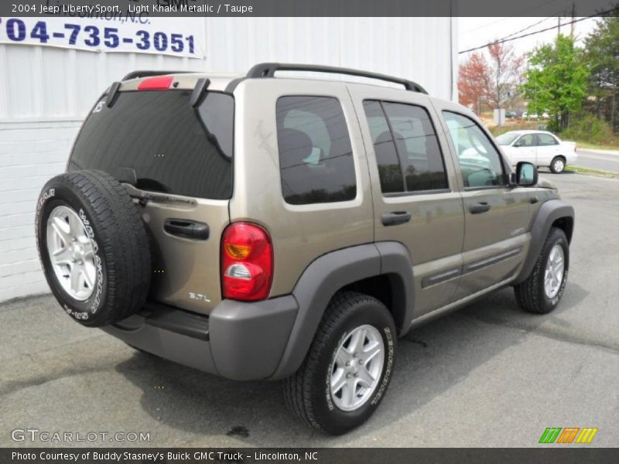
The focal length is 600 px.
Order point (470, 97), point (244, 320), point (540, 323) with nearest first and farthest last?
point (244, 320) < point (540, 323) < point (470, 97)

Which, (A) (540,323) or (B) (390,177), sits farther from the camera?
(A) (540,323)

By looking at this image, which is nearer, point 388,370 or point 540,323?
point 388,370

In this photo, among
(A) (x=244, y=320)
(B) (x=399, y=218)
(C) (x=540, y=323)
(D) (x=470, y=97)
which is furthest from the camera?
(D) (x=470, y=97)

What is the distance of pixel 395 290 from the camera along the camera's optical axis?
11.8ft

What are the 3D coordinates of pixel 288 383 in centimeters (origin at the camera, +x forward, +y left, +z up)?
(315, 11, -79)

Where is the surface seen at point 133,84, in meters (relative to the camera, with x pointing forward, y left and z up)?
(3.43, 1.00, 0.84)

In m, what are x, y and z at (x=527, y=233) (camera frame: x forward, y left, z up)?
(4.93, -1.78, -0.01)

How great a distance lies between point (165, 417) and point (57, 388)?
89 cm

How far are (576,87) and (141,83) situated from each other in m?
44.9

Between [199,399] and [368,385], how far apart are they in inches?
41.8

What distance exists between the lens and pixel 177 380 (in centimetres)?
396

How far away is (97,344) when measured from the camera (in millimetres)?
4598

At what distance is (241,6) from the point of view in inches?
277

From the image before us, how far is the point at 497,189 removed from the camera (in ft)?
14.7

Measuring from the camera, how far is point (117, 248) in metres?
2.82

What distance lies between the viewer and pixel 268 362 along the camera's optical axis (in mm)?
2869

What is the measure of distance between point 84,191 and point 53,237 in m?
0.49

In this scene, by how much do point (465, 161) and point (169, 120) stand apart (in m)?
2.14

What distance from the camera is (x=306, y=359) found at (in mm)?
3086

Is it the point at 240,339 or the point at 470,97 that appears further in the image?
the point at 470,97

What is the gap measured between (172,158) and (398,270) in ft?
4.60

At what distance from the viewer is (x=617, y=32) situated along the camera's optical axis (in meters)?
42.9
